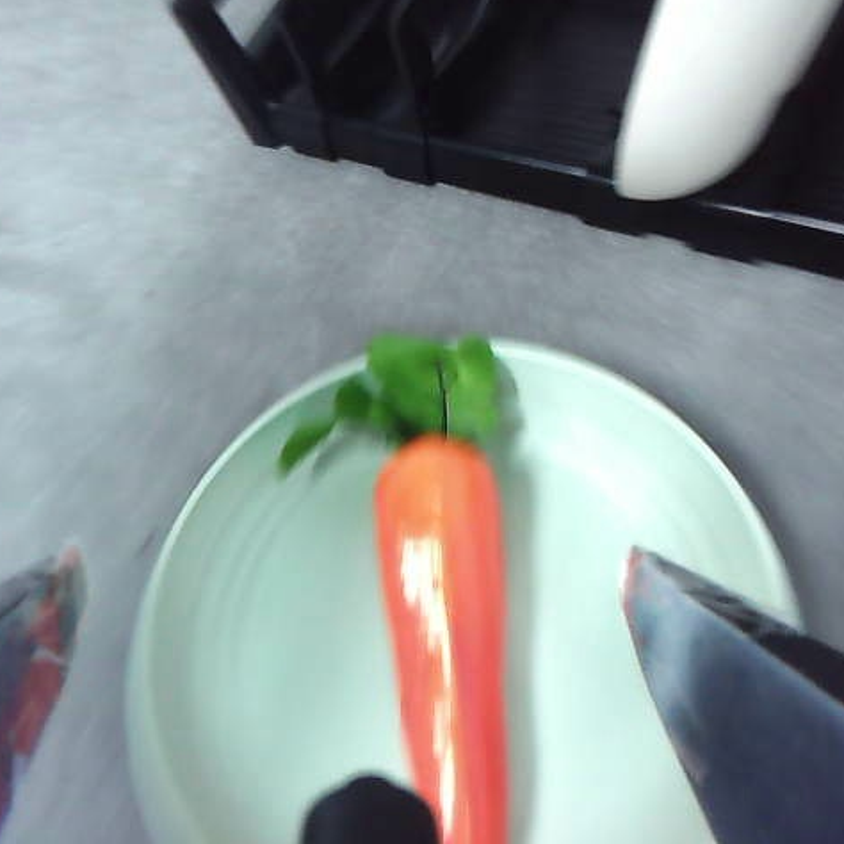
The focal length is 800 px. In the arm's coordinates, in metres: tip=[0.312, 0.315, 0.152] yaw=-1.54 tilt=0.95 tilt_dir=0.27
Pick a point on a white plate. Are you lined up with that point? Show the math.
White plate: at (262, 682)
Spot straight below the gripper: (466, 692)
Gap right in the picture ≈ -0.074 m
Gap up in the picture ≈ 0.014 m
Picture right, in the arm's axes = (cos(yaw), sin(yaw)) = (cos(-1.54), sin(-1.54)) = (0.031, -1.000)
Picture up, in the arm's axes = (-sin(yaw), cos(yaw)) = (1.000, 0.031)
Move = gap right · picture right + gap up · picture up = -0.074 · (0.031, -1.000) + 0.014 · (1.000, 0.031) = (0.012, 0.074) m
Goal = tip + move = (0.312, 0.315) + (0.012, 0.074) = (0.324, 0.389) m
Length of the move = √(0.012² + 0.074²) = 0.075 m
Lined up (within 0.02 m)? 0.075 ≥ 0.02, so no
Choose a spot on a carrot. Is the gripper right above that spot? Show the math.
Carrot: at (433, 403)
Spot straight below the gripper: (466, 692)
Gap right in the picture ≈ -0.003 m
Gap up in the picture ≈ 0.088 m
Picture right, in the arm's axes = (cos(yaw), sin(yaw)) = (cos(-1.54), sin(-1.54)) = (0.031, -1.000)
Picture up, in the arm's axes = (-sin(yaw), cos(yaw)) = (1.000, 0.031)
Move = gap right · picture right + gap up · picture up = -0.003 · (0.031, -1.000) + 0.088 · (1.000, 0.031) = (0.088, 0.006) m
Goal = tip + move = (0.312, 0.315) + (0.088, 0.006) = (0.400, 0.321) m
Length of the move = √(0.088² + 0.006²) = 0.088 m
Lined up (within 0.02 m)? 0.088 ≥ 0.02, so no
